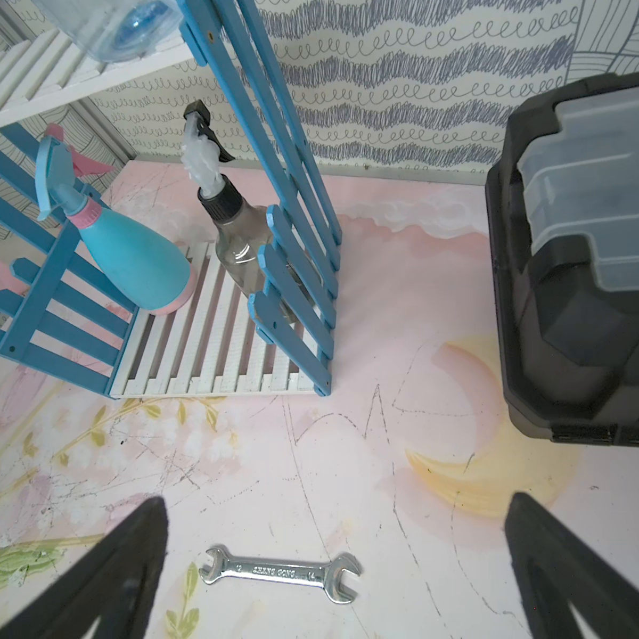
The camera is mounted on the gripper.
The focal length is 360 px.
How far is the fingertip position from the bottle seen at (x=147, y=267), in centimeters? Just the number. 40.3
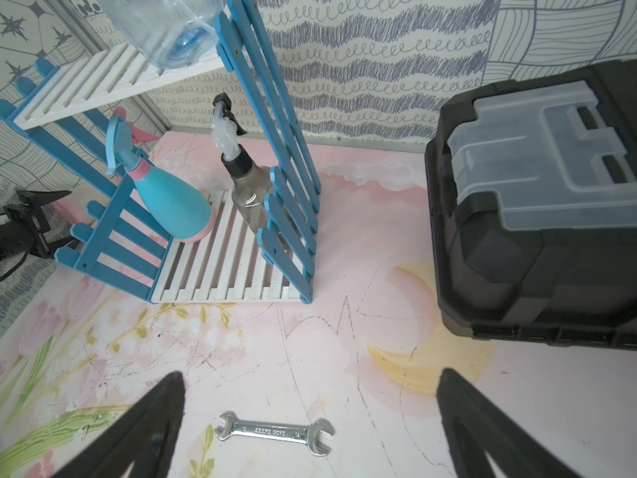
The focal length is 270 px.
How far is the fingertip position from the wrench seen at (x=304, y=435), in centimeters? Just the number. 27.2
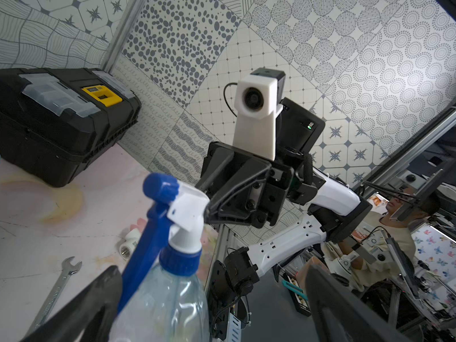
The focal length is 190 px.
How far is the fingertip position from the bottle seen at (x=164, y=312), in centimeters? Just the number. 5.9
